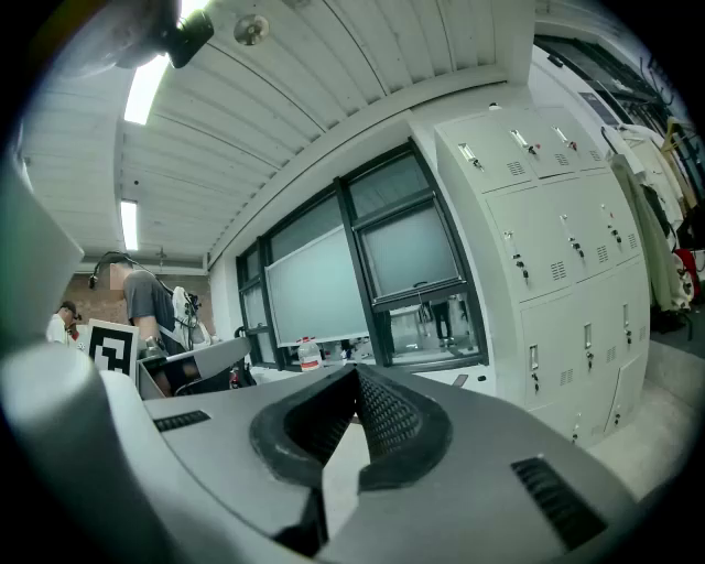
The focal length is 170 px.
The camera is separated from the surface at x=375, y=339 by 5 feet.
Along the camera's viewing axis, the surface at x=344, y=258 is 6 feet out.
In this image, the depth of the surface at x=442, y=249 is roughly 4 feet.
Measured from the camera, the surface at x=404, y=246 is 5 feet away.
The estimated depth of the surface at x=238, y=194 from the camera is 6 feet.
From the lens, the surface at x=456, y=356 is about 4 feet away.
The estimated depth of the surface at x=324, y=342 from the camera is 6 feet.
